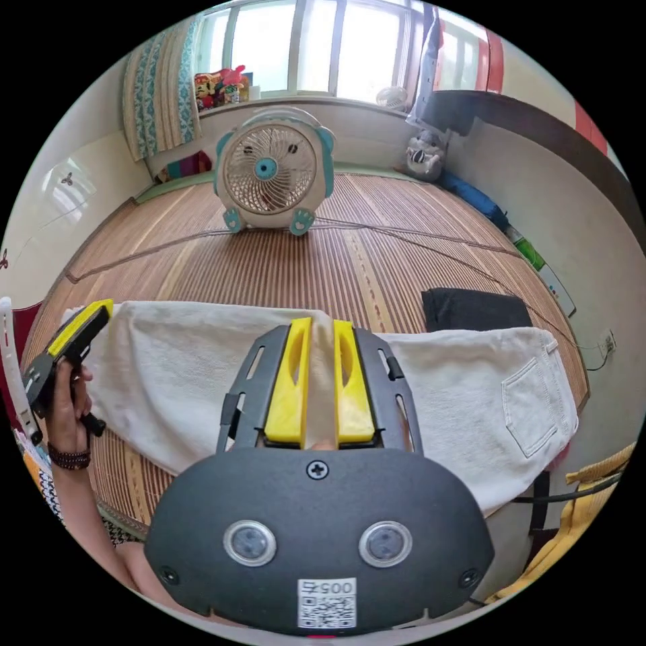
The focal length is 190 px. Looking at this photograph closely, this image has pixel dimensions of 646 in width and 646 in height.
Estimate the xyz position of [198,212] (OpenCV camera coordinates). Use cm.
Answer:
(-45.2, -40.6, 51.3)

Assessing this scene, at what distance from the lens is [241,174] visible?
0.320 m

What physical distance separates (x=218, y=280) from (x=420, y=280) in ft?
1.379

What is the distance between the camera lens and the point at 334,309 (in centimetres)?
31.5

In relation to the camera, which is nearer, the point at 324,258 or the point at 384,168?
the point at 324,258

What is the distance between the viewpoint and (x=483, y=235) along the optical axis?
582 mm

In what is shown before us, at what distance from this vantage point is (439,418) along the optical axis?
188mm

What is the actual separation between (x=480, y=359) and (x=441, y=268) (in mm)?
280

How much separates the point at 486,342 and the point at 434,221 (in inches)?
22.13

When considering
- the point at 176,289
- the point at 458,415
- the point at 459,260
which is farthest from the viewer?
the point at 459,260

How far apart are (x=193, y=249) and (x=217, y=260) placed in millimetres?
111

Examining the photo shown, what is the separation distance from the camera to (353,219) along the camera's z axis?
1.648 ft

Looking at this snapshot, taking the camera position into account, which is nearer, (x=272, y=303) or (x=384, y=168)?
(x=272, y=303)

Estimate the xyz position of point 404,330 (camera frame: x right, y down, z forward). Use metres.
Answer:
(0.132, 0.007, 0.298)

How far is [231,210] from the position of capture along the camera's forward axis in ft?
1.233

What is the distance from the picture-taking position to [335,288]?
0.342 meters

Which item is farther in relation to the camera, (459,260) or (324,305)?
(459,260)

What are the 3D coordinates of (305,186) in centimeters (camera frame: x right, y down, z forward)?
(-4.4, -31.0, 34.9)

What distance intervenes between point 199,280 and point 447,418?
1.576 feet

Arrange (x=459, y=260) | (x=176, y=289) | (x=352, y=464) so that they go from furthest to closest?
(x=459, y=260) → (x=176, y=289) → (x=352, y=464)

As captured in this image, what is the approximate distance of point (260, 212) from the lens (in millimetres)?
386

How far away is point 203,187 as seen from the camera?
0.694 m

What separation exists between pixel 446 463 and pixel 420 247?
48.4cm
